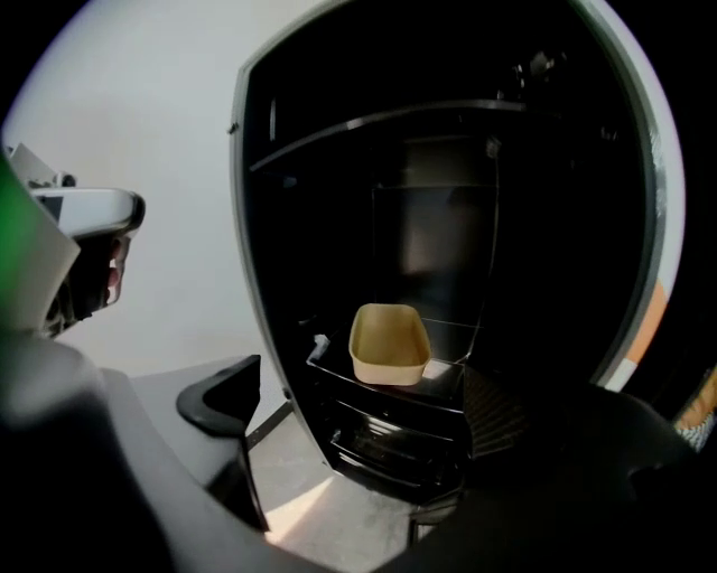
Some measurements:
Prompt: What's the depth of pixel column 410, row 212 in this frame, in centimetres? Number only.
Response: 36.7

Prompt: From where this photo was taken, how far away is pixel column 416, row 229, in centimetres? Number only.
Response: 37.4

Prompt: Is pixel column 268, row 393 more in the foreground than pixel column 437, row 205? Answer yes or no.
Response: No.

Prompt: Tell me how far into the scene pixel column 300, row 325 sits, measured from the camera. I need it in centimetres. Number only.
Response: 25.4

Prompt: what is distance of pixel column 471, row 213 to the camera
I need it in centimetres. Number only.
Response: 30.1

